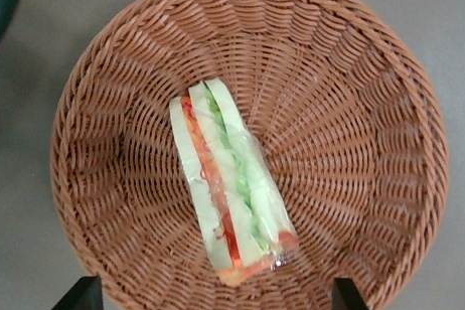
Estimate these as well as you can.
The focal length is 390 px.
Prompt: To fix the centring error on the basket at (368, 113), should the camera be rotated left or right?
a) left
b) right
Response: b

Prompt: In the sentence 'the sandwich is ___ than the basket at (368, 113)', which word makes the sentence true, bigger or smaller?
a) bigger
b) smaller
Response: b

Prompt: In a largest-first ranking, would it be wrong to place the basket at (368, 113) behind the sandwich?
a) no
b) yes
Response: b

